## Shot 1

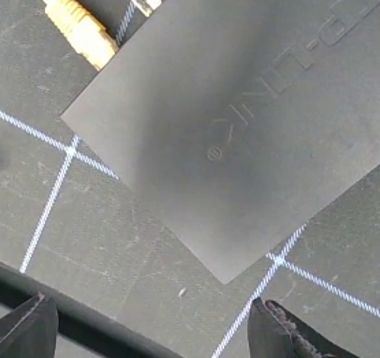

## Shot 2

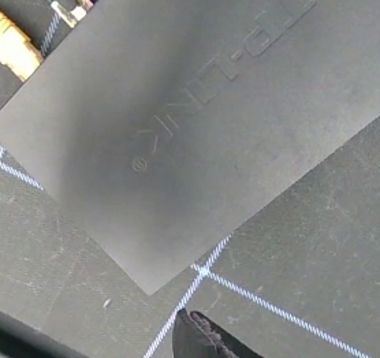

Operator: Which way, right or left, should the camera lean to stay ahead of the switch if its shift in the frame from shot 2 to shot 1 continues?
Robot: right
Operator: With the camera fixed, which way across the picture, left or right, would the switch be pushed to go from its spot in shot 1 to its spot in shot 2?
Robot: left
